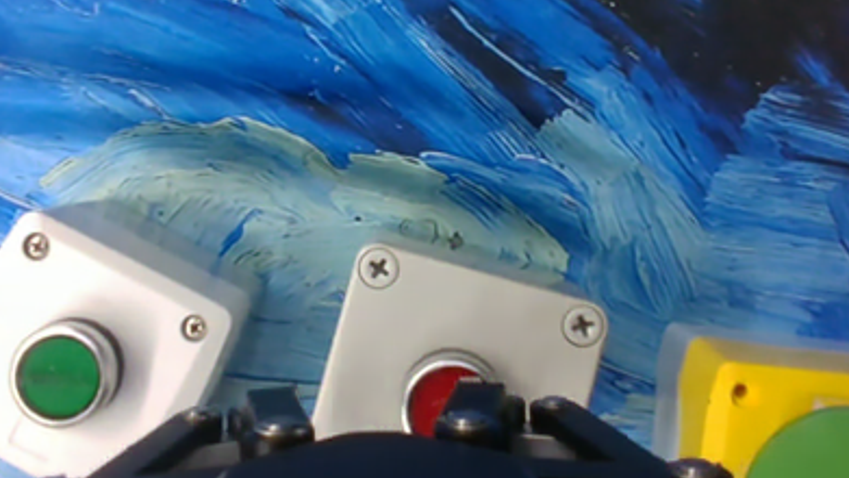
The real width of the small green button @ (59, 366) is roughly 23 mm.
